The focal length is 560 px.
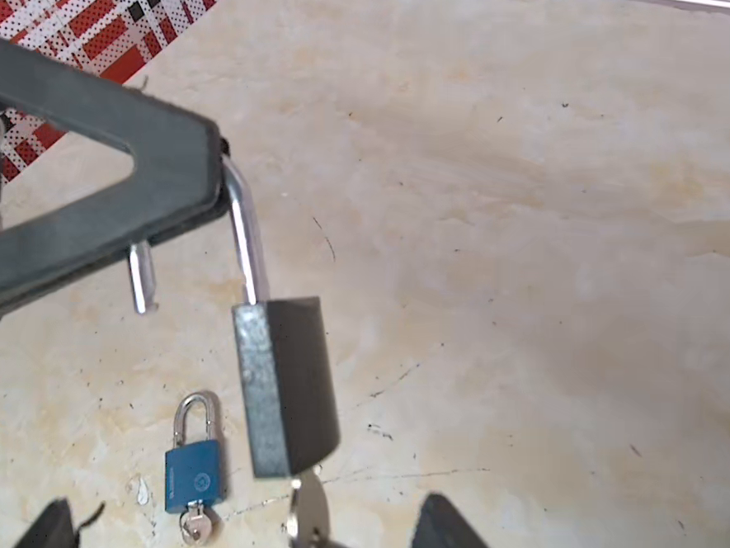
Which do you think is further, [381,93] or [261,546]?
[381,93]

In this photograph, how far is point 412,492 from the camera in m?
0.340

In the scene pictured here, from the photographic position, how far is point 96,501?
361 mm

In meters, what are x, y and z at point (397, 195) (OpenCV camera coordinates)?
(0.022, -0.061, 0.460)

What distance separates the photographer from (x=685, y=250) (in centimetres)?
39.4

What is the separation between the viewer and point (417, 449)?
352 mm

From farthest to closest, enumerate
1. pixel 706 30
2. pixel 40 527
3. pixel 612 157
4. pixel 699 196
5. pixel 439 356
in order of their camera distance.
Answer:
pixel 706 30, pixel 612 157, pixel 699 196, pixel 439 356, pixel 40 527

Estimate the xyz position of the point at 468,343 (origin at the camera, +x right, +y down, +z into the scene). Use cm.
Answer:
(6.0, 3.9, 38.3)

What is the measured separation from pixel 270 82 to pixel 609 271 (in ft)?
1.182

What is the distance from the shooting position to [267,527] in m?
0.340

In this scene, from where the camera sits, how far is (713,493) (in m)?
0.323

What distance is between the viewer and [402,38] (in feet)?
1.868

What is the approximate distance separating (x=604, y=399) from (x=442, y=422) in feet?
0.284

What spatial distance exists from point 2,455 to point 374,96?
0.428 m

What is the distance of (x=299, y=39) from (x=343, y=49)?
6.4 cm

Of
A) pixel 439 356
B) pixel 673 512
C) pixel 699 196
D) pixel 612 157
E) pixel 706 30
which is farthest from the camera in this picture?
pixel 706 30

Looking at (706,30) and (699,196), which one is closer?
(699,196)

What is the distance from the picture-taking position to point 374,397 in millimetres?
373

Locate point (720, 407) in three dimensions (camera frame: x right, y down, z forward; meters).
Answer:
(0.175, 0.061, 0.343)

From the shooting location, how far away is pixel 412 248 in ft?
1.405

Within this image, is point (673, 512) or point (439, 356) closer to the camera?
point (673, 512)

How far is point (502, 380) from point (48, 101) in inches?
12.66

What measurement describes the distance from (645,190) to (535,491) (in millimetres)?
208
